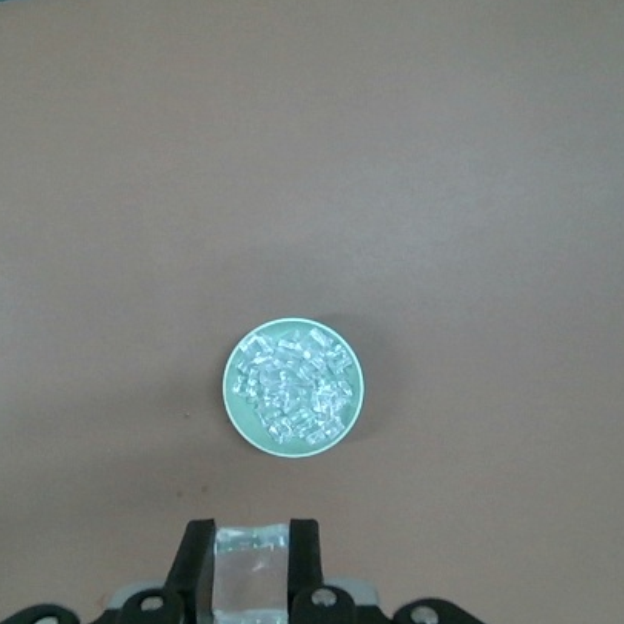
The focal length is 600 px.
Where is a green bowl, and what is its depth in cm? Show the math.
Pixel: (294, 388)
Edge pixels: (223, 387), (363, 387)
Size in pixels = 363 − 223 = 140 px
Real size ≈ 13.4 cm
Depth = focal length × real size ÷ size in pixels = 600 × 13.4 ÷ 140 = 57.4 cm
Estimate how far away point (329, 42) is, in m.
0.592
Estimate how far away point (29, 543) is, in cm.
64.5
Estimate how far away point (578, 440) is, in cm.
61.0
